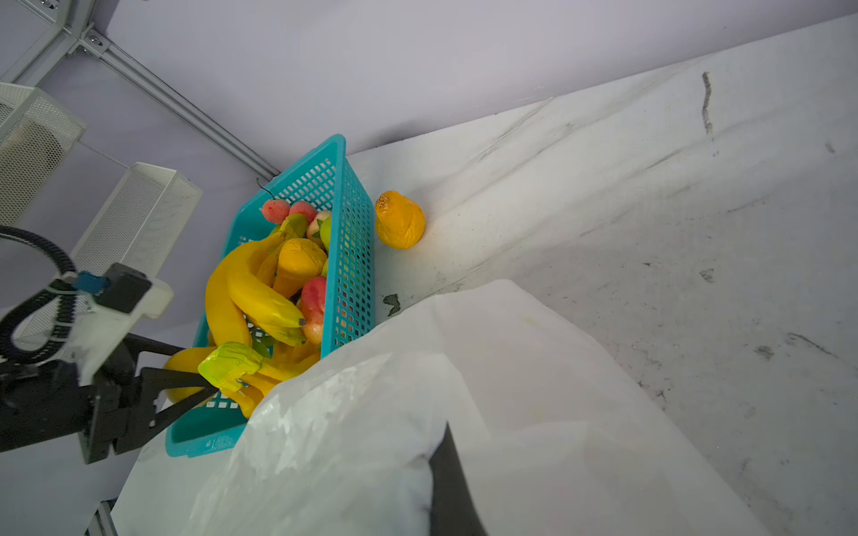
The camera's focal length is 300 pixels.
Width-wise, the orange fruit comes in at 0.07 meters.
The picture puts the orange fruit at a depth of 0.36 meters.
